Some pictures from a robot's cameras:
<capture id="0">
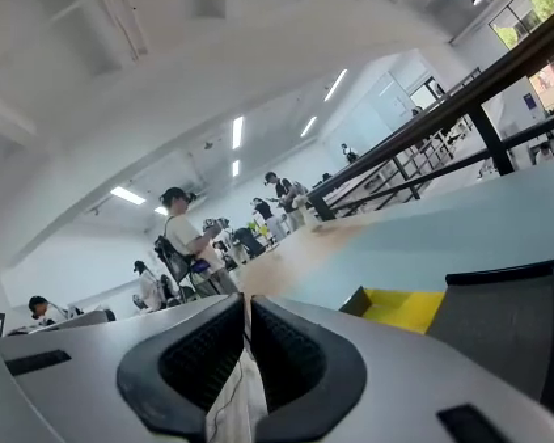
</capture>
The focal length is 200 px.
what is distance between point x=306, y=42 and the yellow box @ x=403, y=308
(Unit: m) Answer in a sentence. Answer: The distance of point x=306, y=42 from the yellow box @ x=403, y=308 is about 3.21 m.
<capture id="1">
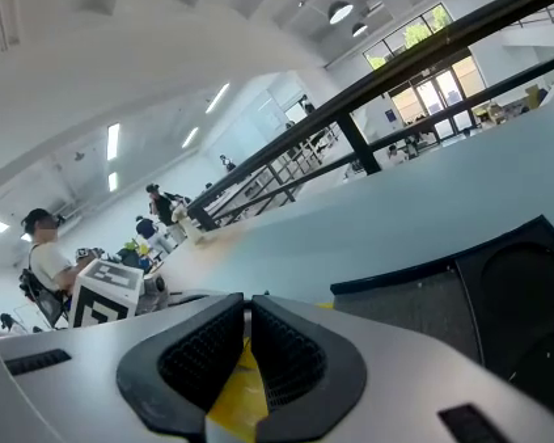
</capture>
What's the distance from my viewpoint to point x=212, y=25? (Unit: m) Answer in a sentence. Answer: Along the camera's viewing axis, point x=212, y=25 is 2.28 m out.
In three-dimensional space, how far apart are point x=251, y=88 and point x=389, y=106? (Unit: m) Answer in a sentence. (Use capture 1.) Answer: A straight line from point x=251, y=88 to point x=389, y=106 would be 4.12 m long.
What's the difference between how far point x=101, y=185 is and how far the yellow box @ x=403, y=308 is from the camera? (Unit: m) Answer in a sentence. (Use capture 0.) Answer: The difference in camera distance, point x=101, y=185 minus the yellow box @ x=403, y=308, is 1.18 m.
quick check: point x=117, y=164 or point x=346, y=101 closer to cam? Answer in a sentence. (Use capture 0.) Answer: When point x=117, y=164 and point x=346, y=101 are compared by distance to the camera, the closer is point x=117, y=164.
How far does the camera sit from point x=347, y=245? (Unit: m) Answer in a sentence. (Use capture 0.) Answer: The distance between the camera and point x=347, y=245 comes out to 0.88 m.
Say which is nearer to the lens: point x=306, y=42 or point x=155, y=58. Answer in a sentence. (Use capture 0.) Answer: When point x=306, y=42 and point x=155, y=58 are compared by distance to the camera, the closer is point x=155, y=58.
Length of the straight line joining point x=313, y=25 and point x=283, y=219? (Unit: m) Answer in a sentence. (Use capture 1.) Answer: The direct distance between point x=313, y=25 and point x=283, y=219 works out to 5.95 m.
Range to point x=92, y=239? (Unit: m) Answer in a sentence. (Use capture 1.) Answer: Point x=92, y=239 appears at a camera distance of 3.75 m.
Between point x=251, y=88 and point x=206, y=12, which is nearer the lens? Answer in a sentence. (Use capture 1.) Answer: In the comparison between point x=206, y=12 and point x=251, y=88, the closer to the camera is point x=206, y=12.
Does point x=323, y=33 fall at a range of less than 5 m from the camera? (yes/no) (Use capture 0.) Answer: Yes
